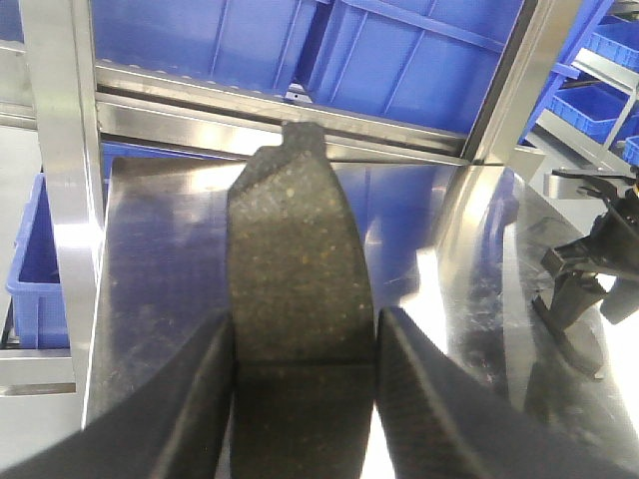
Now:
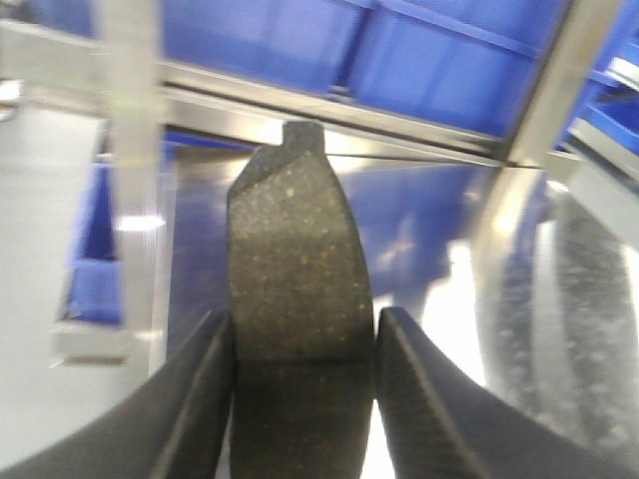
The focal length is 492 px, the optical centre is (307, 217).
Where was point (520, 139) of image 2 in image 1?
[487, 136]
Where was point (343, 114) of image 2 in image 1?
[303, 116]
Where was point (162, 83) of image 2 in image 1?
[101, 88]
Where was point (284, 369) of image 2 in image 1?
moved
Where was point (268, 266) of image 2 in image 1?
moved
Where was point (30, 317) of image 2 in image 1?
out of view
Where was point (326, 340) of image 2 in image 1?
moved
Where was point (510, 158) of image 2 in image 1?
[477, 156]
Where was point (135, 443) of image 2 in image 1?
on the gripper
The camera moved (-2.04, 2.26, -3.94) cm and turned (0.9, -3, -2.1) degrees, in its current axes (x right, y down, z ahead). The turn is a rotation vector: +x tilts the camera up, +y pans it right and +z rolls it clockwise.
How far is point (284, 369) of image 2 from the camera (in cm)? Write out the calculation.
Match in image 1: it moved, so can't triangulate
Depth ≈ 11.3 cm
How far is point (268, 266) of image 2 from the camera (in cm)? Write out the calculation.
Match in image 1: it moved, so can't triangulate
Depth ≈ 11.2 cm
